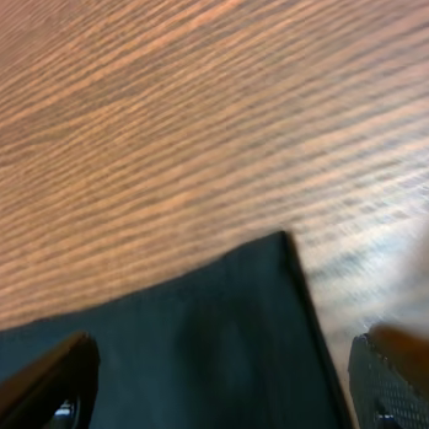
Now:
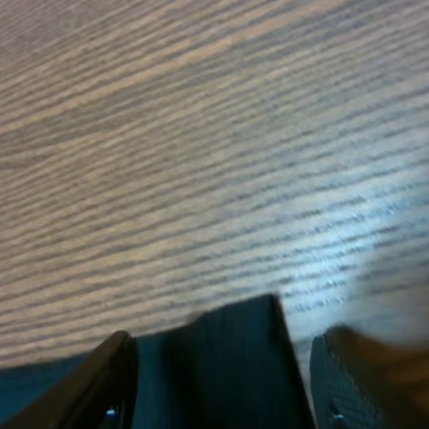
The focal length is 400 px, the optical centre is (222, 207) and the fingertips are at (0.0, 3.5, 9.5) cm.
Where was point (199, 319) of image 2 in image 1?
[220, 259]
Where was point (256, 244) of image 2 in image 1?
[268, 188]
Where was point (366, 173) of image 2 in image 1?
[369, 113]
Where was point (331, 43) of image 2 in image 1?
out of view
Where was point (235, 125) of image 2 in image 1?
[244, 80]
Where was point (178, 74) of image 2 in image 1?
[191, 37]
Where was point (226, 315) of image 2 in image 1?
[244, 253]
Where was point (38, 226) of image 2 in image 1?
[76, 190]
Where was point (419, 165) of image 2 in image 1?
[419, 100]
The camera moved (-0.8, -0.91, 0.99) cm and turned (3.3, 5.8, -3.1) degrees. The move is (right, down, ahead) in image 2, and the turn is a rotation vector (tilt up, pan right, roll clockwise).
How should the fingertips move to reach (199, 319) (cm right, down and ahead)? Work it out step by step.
Match in image 1: (220, 259)
Lens distortion: small
Corrected for the turn = (220, 259) rotated by (-3.3, -5.8, 3.1) degrees = (176, 282)
Shift in y = 282 - 319 = -37 px
Pixels from centre = 282 - 207 = 75 px
Depth = (focal length × move down - pixels from centre × move ahead) / shift = (400 × (-0.91) - 75 × 0.99) / (-37) = (-364 - 74.25) / (-37) = -438.25 / (-37) = 11.8 cm
Right of the camera = (x - centre x) × depth / focal length = (199 - 222) × 11.8 / 400 = -0.7 cm
Down from the camera = (y - centre y) × depth / focal length = (319 - 207) × 11.8 / 400 = 3.3 cm
Offset = (right, down, depth) - fingertips = (-0.7, 3.3, 11.8) - (0.0, 3.5, 9.5) = (-0.7, -0.2, 2.3) cm
Between the fingers? no
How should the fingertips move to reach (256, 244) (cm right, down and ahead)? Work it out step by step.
Match in image 1: (268, 188)
Lens distortion: small
Corrected for the turn = (268, 188) rotated by (-3.3, -5.8, 3.1) degrees = (228, 213)
Shift in y = 213 - 244 = -31 px
Pixels from centre = 213 - 207 = 6 px
Depth = (focal length × move down - pixels from centre × move ahead) / shift = (400 × (-0.91) - 6 × 0.99) / (-31) = (-364 - 5.94) / (-31) = -369.94 / (-31) = 11.9 cm
Right of the camera = (x - centre x) × depth / focal length = (256 - 222) × 11.9 / 400 = 1.0 cm
Down from the camera = (y - centre y) × depth / focal length = (244 - 207) × 11.9 / 400 = 1.1 cm
Offset = (right, down, depth) - fingertips = (1.0, 1.1, 11.9) - (0.0, 3.5, 9.5) = (1.0, -2.4, 2.4) cm
Between the fingers? no
